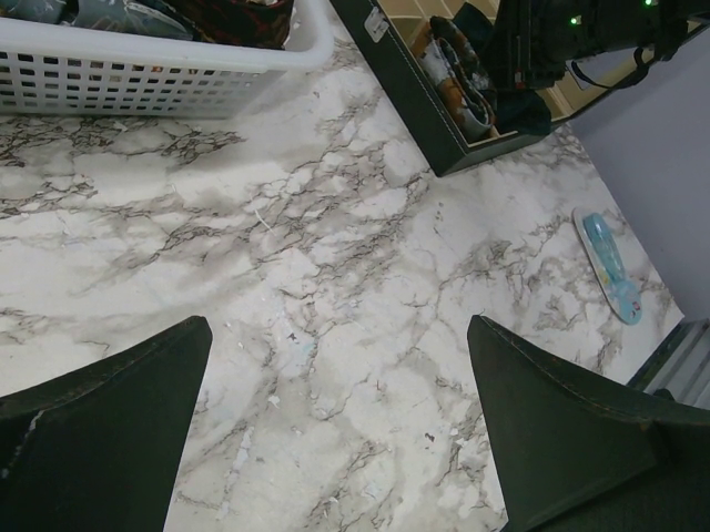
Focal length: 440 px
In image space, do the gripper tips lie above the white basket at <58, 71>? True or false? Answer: False.
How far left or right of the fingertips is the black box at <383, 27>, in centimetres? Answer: Approximately 3.3cm to the right.
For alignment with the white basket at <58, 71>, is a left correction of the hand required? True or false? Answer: True
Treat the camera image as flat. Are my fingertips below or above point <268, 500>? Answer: The fingertips appear above point <268, 500> in the camera image.
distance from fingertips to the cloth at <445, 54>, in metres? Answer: I estimate 0.389m.
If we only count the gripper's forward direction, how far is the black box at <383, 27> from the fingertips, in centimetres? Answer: 40.1cm from the fingertips.
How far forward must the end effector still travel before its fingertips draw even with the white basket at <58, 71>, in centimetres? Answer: It's 15.0cm.
